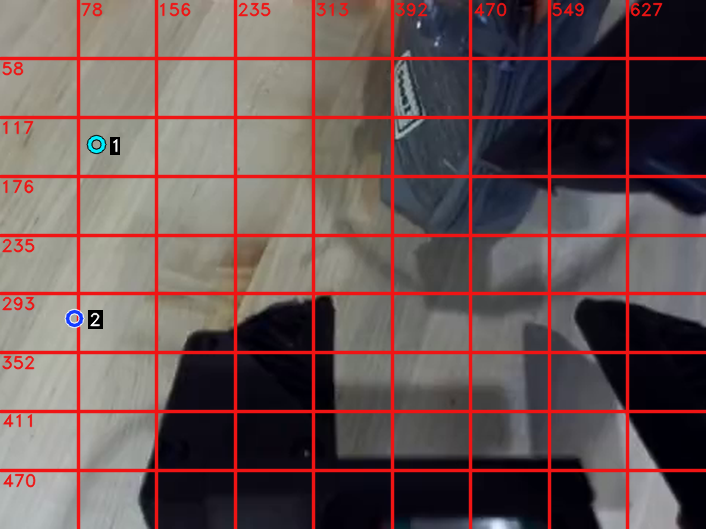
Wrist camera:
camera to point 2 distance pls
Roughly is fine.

0.26 m.

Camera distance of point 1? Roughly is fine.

0.29 m.

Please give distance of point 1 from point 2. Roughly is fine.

0.10 m.

